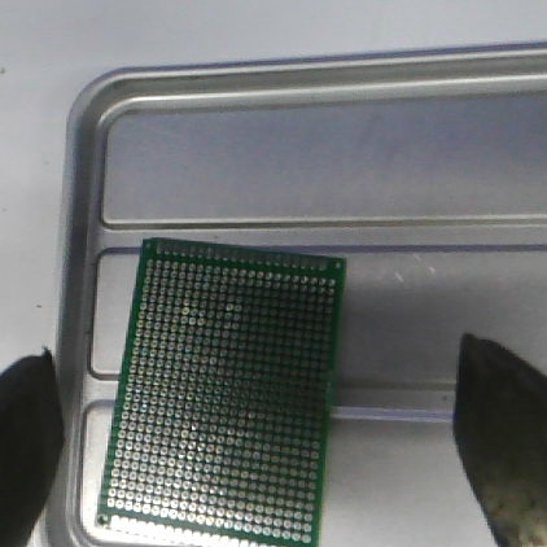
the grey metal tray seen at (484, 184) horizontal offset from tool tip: right by 6.3cm
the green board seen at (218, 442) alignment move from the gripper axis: left by 1.1cm, then down by 4.7cm
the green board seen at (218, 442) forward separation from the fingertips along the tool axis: 4.4cm
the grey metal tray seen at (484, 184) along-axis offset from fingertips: 7.3cm
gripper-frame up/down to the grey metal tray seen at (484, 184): up by 1.8cm
